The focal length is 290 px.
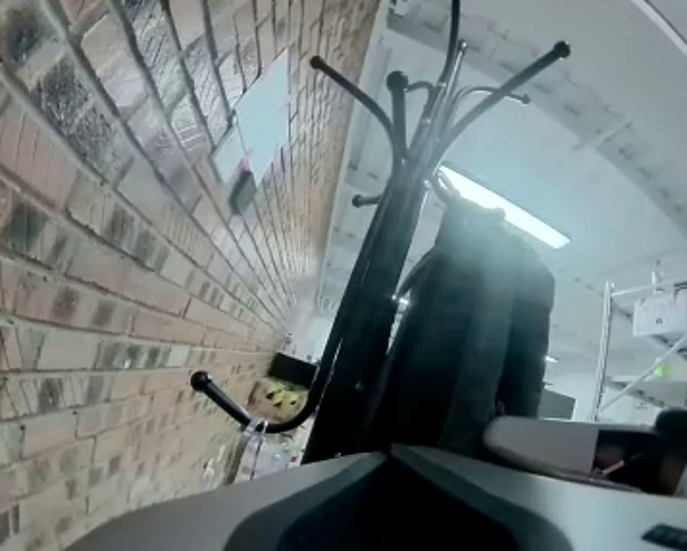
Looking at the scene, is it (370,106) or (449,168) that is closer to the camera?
(370,106)

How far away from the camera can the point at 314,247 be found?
2.40 meters

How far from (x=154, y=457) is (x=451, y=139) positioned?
3.170 feet

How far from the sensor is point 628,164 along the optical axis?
133.0 cm

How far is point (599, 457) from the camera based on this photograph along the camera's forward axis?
9.0 cm

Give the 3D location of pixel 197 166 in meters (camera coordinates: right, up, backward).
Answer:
(-0.256, 0.192, -0.480)

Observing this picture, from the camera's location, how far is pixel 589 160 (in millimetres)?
1488

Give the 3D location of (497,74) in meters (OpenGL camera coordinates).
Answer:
(0.808, 1.142, -1.322)

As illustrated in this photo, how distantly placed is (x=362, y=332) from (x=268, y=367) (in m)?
2.14

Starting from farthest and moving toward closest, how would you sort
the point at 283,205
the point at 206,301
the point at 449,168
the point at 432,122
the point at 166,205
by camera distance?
the point at 449,168 > the point at 283,205 > the point at 206,301 > the point at 166,205 > the point at 432,122

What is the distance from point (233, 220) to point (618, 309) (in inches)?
76.73

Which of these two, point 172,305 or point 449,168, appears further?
point 449,168

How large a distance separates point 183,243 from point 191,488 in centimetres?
115.1

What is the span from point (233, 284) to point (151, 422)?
46.0 cm

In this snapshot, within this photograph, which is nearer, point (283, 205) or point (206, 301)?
point (206, 301)

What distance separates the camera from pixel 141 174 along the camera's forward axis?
0.36 meters

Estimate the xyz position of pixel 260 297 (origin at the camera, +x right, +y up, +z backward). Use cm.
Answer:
(-37.1, -9.5, -128.7)

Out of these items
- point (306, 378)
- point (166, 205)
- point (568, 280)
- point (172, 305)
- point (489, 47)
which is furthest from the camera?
point (568, 280)

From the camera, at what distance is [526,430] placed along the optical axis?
13.0 cm

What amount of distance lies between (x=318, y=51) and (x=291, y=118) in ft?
0.67

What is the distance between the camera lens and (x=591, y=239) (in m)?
2.07

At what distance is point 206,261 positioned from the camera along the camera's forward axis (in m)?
0.66

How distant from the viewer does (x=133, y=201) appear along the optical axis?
0.36m
